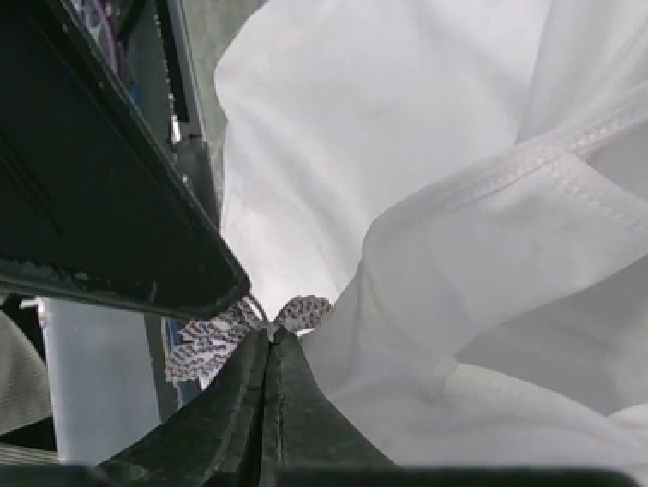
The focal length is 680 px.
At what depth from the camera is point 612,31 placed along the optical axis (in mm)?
178

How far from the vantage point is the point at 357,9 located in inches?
10.73

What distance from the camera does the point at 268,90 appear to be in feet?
1.067

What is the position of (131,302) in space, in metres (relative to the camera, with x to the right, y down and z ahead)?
(-0.035, 0.011, 0.122)

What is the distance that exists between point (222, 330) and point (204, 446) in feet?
0.193

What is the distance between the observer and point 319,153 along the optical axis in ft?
0.973

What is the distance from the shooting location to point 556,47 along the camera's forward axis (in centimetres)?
19.3

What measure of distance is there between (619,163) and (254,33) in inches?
8.27

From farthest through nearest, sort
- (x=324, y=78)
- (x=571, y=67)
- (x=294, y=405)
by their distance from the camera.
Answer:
(x=324, y=78) → (x=571, y=67) → (x=294, y=405)

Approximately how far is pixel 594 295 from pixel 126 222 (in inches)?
4.90

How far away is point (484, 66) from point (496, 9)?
17mm

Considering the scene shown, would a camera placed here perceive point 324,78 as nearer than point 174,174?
No

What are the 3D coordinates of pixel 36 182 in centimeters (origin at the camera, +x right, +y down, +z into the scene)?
(-5.1, -1.1, 11.7)

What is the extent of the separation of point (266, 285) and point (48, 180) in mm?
220

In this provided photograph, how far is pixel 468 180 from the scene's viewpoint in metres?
0.159

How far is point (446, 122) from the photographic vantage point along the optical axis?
0.233 m

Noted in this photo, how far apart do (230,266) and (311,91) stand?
7.39 inches

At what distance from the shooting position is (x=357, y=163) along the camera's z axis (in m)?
0.275

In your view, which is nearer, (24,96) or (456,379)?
(24,96)

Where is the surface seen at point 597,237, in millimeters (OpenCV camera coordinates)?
(63, -1, 157)

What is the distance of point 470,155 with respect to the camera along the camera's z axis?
22.4 cm

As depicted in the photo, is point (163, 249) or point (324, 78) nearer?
point (163, 249)

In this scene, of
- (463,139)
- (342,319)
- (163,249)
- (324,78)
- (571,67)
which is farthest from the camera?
(324,78)
